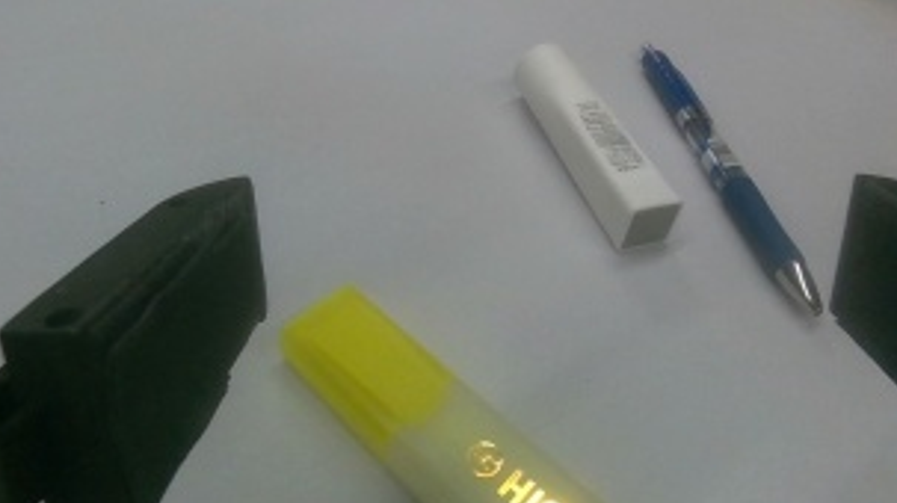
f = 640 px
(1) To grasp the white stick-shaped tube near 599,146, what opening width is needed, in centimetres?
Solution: 2.2 centimetres.
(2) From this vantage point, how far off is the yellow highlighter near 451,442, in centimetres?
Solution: 13.5 centimetres.
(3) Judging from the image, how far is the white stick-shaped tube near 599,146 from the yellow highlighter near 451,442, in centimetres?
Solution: 10.8 centimetres.
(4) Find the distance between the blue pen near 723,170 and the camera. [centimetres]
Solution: 22.6 centimetres.
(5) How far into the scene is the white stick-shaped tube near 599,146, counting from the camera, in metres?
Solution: 0.210 metres.
